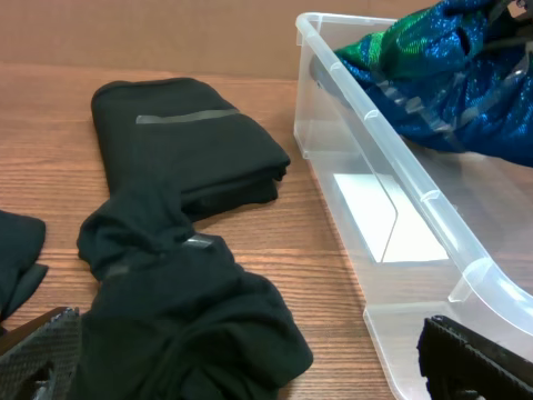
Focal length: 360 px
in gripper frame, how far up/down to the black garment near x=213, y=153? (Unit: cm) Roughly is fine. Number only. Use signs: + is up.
-3

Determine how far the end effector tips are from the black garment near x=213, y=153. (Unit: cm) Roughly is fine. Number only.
25

